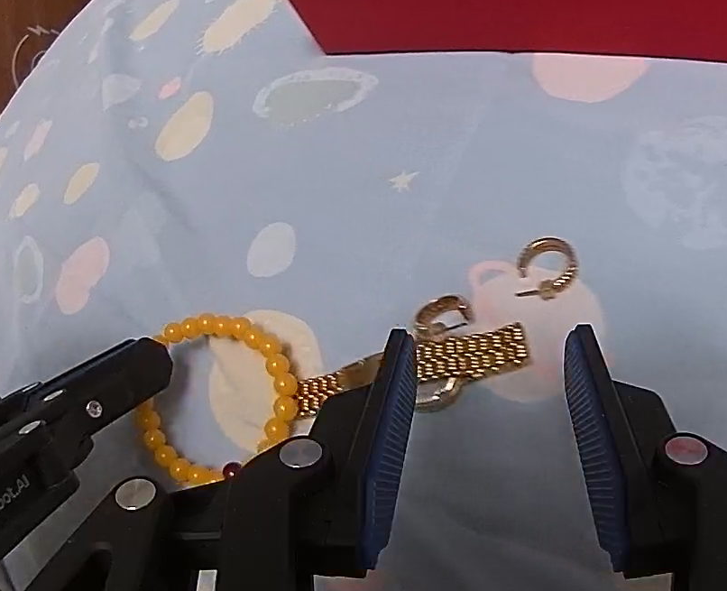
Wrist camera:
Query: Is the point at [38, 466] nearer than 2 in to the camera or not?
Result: no
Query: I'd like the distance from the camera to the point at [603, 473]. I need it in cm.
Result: about 8.1 cm
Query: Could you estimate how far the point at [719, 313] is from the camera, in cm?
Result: about 12.7 cm
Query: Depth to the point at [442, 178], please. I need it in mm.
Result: about 193 mm
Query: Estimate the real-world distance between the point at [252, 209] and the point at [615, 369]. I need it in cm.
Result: about 15.9 cm
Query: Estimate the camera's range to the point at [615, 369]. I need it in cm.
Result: about 13.7 cm
